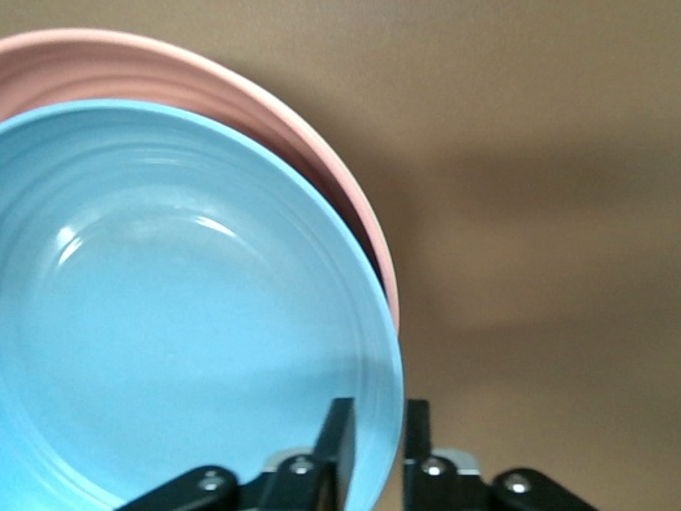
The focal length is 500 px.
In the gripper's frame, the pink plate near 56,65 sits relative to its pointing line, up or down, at 11.7 cm up.
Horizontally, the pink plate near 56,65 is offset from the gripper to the left.
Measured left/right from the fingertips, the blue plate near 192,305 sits 6.6 cm left.
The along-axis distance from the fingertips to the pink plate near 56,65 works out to 0.5 cm.
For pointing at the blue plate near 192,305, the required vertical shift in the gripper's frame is up.
